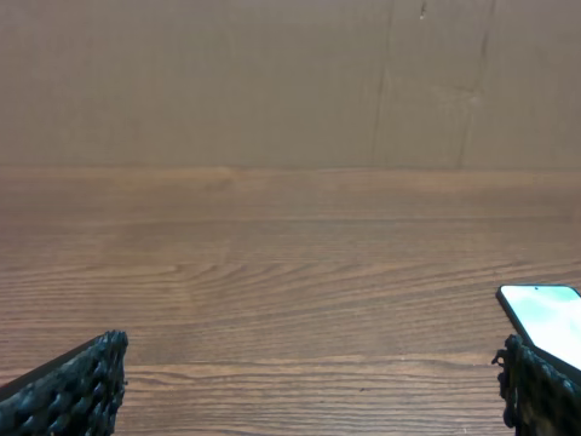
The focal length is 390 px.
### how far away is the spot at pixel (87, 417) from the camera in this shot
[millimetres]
85 mm

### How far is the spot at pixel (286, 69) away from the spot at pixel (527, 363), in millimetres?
516 mm

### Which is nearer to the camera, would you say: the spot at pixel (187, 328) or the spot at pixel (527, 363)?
the spot at pixel (527, 363)

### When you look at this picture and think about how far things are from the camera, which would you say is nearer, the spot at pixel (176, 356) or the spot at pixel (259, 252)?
the spot at pixel (176, 356)

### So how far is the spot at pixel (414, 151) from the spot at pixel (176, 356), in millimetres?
464 mm

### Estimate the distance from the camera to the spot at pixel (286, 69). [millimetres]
540 mm

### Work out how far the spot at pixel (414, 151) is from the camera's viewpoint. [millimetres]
608 mm

